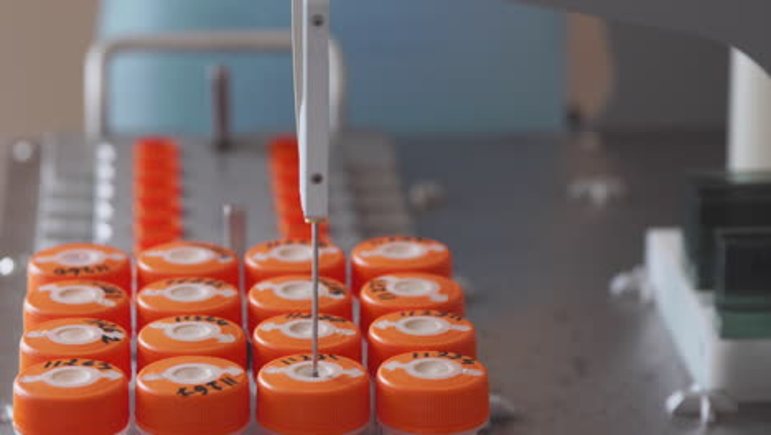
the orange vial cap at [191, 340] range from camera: 69.6 centimetres
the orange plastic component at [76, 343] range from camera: 69.0 centimetres
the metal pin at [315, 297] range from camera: 66.8 centimetres
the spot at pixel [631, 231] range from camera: 94.5 centimetres
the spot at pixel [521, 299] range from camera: 86.3 centimetres
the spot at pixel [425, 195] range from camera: 98.8 centimetres
